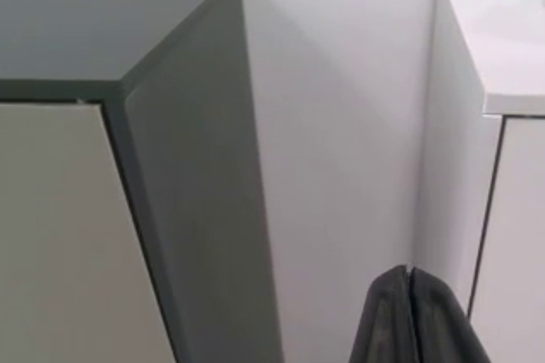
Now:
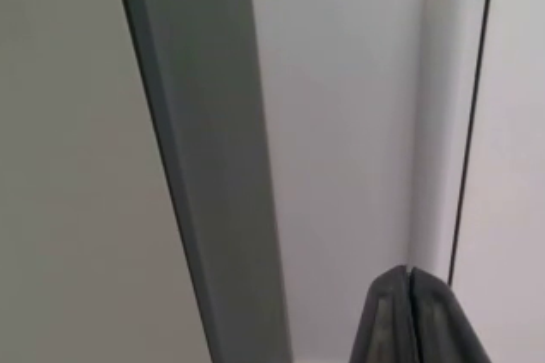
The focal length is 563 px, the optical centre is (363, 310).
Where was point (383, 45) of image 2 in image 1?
[380, 185]
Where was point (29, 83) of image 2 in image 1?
[58, 312]
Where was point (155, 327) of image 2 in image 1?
out of view
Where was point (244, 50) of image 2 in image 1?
[249, 203]
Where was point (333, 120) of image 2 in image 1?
[333, 245]
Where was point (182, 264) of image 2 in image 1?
out of view
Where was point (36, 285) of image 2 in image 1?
out of view
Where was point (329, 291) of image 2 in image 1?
out of view
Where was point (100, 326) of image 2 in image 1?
out of view
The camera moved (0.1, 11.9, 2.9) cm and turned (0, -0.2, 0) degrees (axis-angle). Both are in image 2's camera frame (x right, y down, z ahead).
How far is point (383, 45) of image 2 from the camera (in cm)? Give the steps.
Match in image 1: (380, 185)
Lens distortion: small
With the camera's turn undone = (380, 185) rotated by (0, 0.2, 0) degrees = (382, 185)
Parallax in y = 185 − 45 = 140 px
Pixels from centre = 185 − 310 = -125 px
Depth = (focal length × move down − pixels from centre × move ahead) / parallax = (563 × 11.9 − (-125) × 2.9) / 140 = (6699.7 − (-362.5)) / 140 = 7062.2 / 140 = 50.4 cm
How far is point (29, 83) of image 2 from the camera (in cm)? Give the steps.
Match in image 1: (58, 312)
Lens distortion: small
With the camera's turn undone = (58, 312) rotated by (0, 0.2, 0) degrees = (61, 312)
Parallax in y = 312 − 83 = 229 px
Pixels from centre = 312 − 310 = 2 px
Depth = (focal length × move down − pixels from centre × move ahead) / parallax = (563 × 11.9 − 2 × 2.9) / 229 = (6699.7 − 5.8) / 229 = 6693.9 / 229 = 29.2 cm
